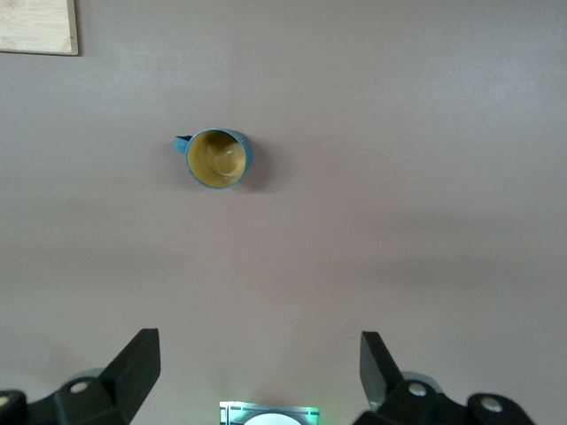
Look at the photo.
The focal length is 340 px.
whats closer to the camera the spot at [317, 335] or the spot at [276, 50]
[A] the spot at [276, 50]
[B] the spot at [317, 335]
[A]
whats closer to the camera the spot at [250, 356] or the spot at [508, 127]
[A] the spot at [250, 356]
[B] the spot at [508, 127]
[B]
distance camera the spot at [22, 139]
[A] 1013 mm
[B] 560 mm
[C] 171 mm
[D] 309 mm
[B]
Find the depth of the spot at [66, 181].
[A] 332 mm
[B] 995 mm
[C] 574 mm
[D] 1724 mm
[C]
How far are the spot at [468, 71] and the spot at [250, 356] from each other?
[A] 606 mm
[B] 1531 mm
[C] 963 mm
[A]
